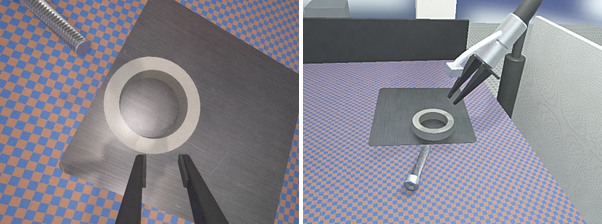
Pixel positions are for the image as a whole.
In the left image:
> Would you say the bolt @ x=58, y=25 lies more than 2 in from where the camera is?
Yes.
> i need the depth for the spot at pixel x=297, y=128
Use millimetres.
204 mm.
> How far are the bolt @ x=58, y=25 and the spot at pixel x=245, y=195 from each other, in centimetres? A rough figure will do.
30 cm.
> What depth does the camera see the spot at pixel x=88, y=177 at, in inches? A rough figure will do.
6 in.
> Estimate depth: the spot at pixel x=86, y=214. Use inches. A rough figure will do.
6 in.
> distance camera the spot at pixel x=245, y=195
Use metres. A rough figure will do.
0.17 m.
